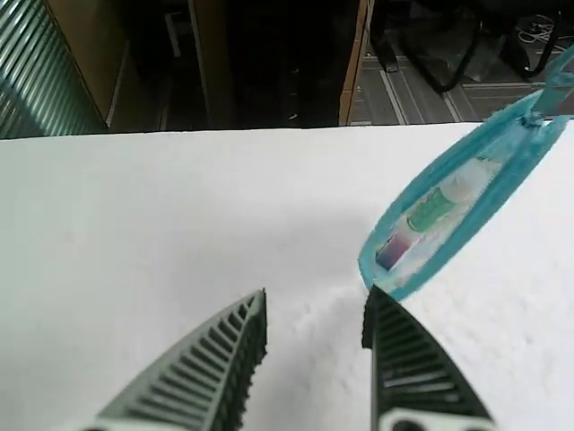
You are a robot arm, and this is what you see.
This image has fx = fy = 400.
The camera is separated from the surface at 223,174 by 20.6 inches.
Relative to the camera, the surface at 353,36 sits at a depth of 48.6 inches.
The distance of the surface at 353,36 from the surface at 138,273 is about 42.2 inches.
Looking through the camera, the surface at 138,273 is about 16.8 inches away.
The surface at 280,254 sits 17.7 inches from the camera.
